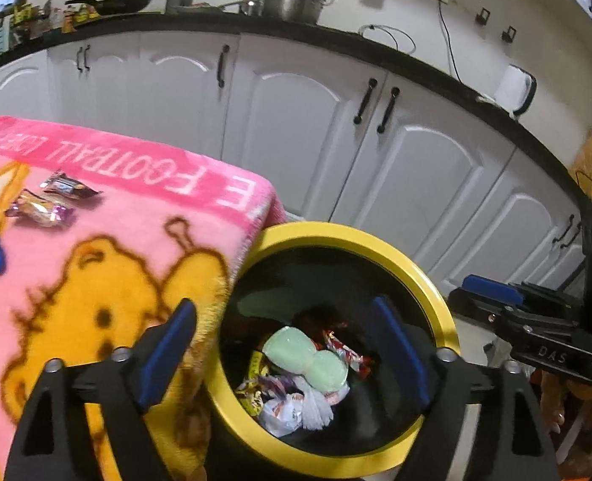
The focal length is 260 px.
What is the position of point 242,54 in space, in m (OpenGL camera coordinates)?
(-0.135, 0.490, -0.550)

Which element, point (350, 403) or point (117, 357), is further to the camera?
point (350, 403)

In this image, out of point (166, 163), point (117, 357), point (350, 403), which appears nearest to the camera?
point (117, 357)

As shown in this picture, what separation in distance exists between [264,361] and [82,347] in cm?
31.5

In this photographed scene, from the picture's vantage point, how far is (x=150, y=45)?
56.4cm

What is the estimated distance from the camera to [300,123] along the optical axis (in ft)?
2.111

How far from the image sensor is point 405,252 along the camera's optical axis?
0.800 m

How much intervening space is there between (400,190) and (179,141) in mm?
727

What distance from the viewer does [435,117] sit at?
20.36 inches

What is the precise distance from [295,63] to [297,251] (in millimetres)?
505

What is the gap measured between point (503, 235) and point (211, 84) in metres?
0.997

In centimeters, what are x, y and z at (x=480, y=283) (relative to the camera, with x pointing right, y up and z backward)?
(16.0, -3.7, -18.2)

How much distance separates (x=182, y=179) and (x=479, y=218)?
0.772 metres

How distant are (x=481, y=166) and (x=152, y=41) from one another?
1041 mm

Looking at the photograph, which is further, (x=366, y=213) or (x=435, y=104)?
(x=366, y=213)

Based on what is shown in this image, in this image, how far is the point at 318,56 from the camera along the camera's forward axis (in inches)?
20.15

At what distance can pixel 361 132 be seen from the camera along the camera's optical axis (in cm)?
61.0

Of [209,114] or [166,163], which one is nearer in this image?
[166,163]

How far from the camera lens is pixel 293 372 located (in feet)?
1.164

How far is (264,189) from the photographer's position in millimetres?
268

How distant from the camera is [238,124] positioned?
0.695m

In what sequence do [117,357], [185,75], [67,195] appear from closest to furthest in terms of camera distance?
[117,357] → [67,195] → [185,75]

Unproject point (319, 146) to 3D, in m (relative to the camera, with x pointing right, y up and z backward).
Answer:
(0.065, 0.254, -0.670)
